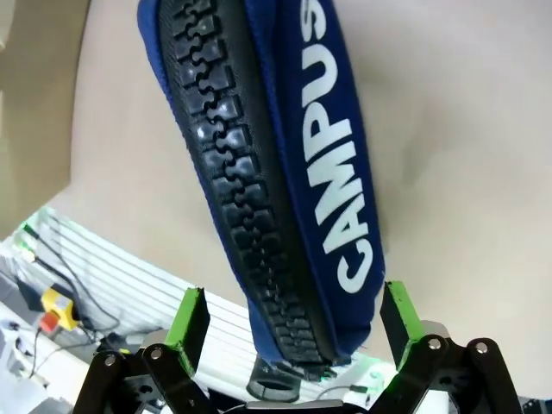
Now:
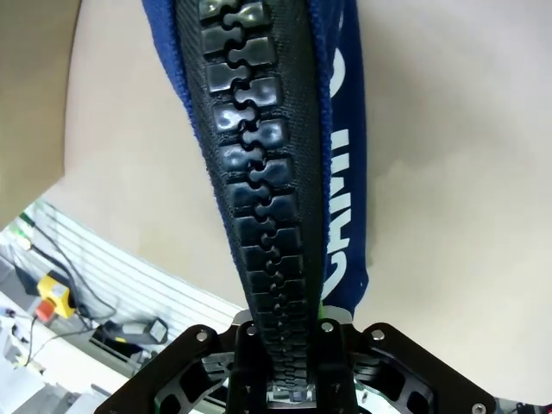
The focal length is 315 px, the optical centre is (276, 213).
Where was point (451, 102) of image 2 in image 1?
[428, 100]
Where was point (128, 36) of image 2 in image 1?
[131, 51]
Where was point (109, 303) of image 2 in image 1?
[113, 314]
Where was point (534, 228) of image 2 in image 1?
[520, 217]
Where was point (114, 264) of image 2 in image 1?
[117, 275]
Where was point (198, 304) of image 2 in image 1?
hidden
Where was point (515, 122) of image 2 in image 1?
[492, 115]
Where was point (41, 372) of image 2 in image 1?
[45, 386]
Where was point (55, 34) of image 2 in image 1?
[62, 48]
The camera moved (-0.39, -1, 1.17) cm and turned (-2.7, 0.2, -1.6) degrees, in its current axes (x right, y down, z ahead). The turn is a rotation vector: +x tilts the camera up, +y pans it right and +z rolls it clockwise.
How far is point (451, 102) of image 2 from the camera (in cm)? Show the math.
Same point in image 1: (428, 100)
Lens distortion: too large to triangulate
Depth by eye: about 12.8 cm
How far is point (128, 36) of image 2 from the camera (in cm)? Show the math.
Same point in image 1: (131, 51)
Lens distortion: too large to triangulate
Depth by eye: about 14.0 cm
